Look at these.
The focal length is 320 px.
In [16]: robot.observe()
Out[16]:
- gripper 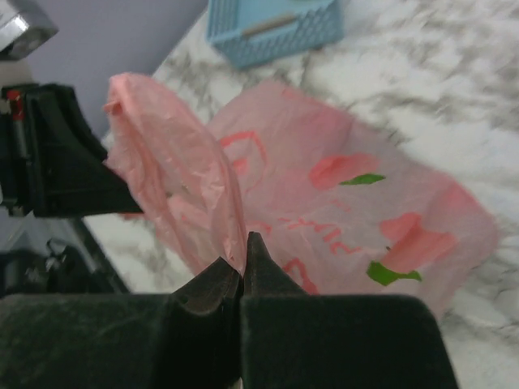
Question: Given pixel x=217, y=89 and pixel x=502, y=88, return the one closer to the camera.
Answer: pixel x=502, y=88

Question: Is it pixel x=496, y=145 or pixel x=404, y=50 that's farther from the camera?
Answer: pixel x=404, y=50

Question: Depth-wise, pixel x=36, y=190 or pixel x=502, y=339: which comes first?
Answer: pixel x=36, y=190

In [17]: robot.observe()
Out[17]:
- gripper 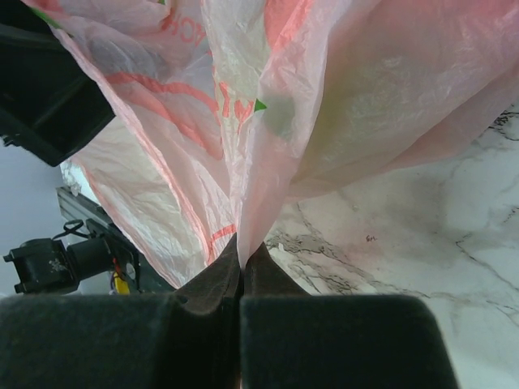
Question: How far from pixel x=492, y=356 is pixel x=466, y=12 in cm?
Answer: 17.7

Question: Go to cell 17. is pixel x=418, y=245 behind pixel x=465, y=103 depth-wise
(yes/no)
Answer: yes

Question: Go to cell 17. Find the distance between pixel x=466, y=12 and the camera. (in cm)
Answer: 13.8

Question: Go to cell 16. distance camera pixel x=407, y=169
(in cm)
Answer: 37.5

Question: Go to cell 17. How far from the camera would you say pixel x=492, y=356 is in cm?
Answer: 17.4

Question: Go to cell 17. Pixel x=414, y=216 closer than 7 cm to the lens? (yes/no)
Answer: no

